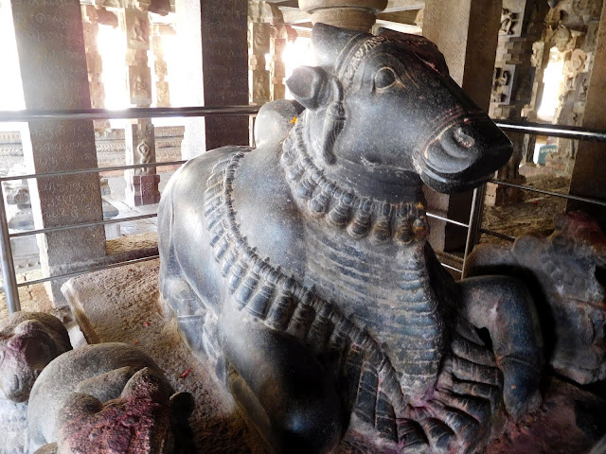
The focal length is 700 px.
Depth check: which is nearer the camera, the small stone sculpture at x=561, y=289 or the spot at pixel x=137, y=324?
The small stone sculpture at x=561, y=289, I think.

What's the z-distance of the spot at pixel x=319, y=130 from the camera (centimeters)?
Its depth is about 151.9 cm.

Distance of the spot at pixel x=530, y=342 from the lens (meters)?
1.660 m from the camera.

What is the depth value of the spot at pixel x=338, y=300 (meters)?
Looks like 1.545 m.

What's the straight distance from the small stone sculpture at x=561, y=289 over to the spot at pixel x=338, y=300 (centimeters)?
Close to 61.7 cm.

